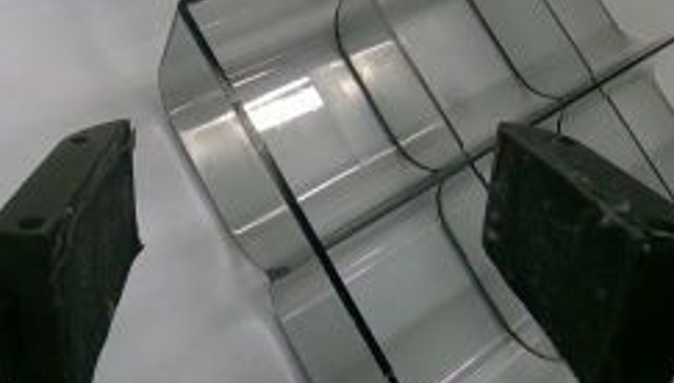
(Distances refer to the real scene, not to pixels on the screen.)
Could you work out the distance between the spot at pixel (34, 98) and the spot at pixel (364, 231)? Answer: 94 mm
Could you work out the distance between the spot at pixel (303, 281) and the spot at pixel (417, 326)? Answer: 53 mm
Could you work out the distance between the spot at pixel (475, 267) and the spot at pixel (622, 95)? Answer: 98 mm
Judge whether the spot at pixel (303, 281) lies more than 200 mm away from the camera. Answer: No
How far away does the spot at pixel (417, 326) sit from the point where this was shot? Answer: 169 mm
